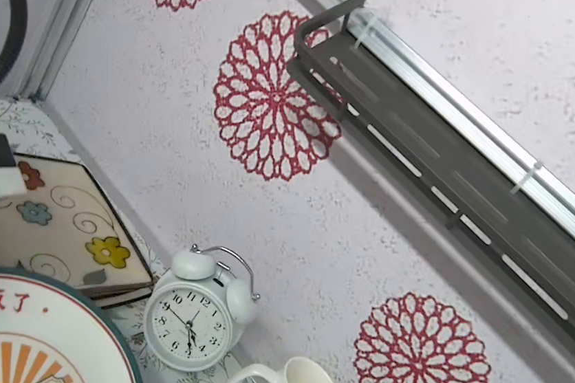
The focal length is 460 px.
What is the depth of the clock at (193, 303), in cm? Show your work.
Real size: about 10.8 cm
Opposite edges: (159, 280), (241, 335)
Apparent size = sqrt((241 - 159)^2 + (335 - 280)^2) = 99 px
Depth = focal length * real size / apparent size = 460 * 10.8 / 99 = 50.2 cm
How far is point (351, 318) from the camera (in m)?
0.612
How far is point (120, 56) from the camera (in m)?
0.737
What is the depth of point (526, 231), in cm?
45.4
